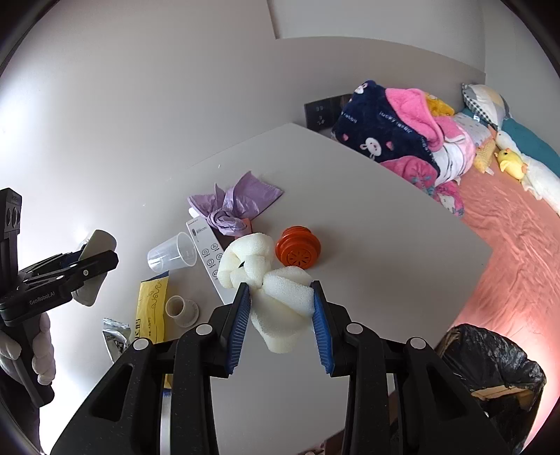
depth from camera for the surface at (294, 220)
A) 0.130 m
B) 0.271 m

B

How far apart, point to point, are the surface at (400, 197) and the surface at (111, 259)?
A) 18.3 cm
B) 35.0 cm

B

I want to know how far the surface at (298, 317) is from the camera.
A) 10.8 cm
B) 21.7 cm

A

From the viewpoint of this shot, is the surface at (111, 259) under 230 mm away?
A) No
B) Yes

B

